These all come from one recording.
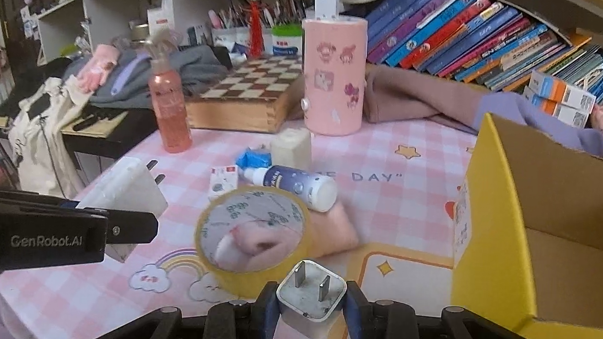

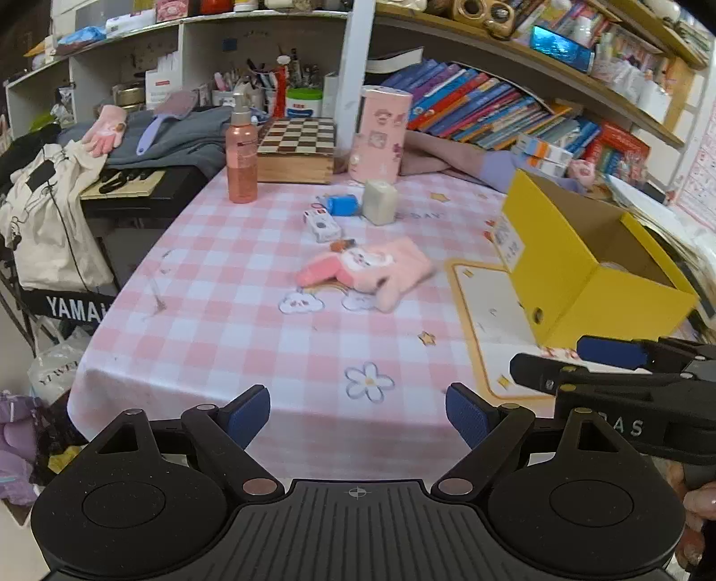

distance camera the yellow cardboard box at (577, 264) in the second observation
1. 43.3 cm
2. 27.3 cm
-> 2.
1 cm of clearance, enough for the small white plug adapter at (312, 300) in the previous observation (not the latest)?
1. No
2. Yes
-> 1.
